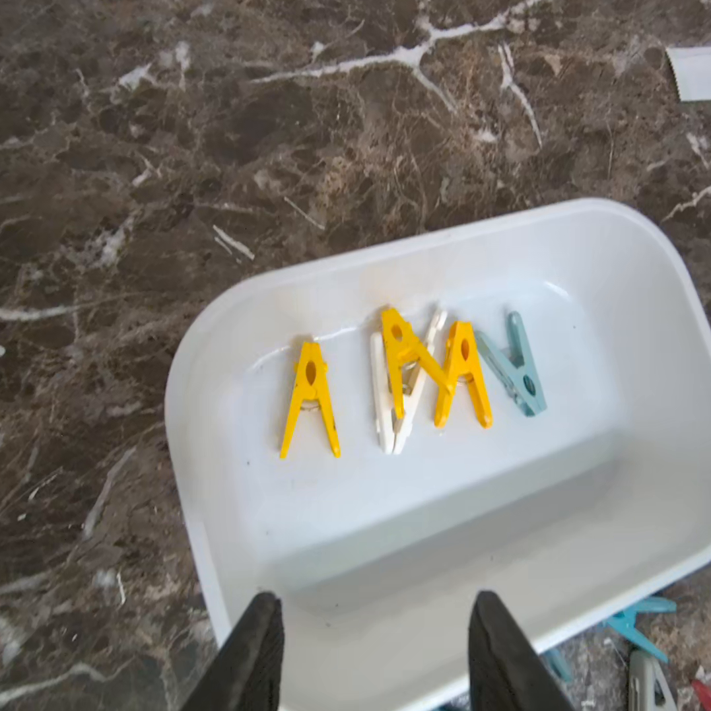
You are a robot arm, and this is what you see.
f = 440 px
How much approach distance remains between the fingertips and the storage box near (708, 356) in cm? Roughly is fine. Answer: 13 centimeters
Sideways move to line up with the storage box, please. Report lengths in cm. Roughly is fine. Answer: Right: 16 centimeters
